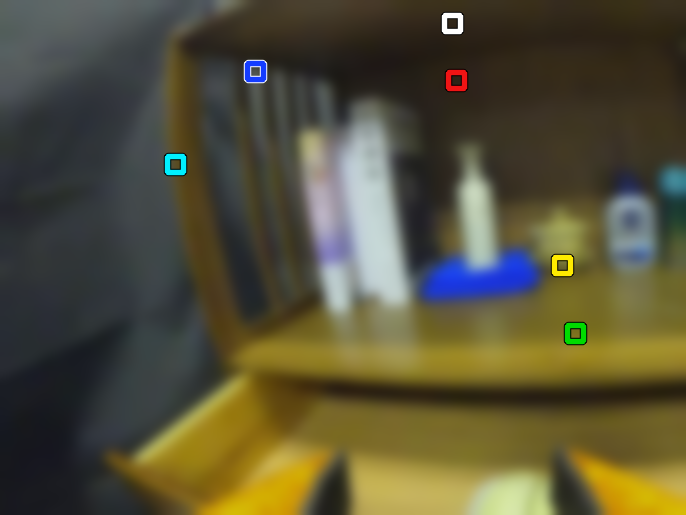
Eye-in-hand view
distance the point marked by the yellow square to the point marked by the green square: 7.7 in
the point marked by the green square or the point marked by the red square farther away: The point marked by the red square
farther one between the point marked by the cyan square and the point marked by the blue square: The point marked by the blue square
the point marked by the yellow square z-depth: 18.1 in
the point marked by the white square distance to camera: 16.3 in
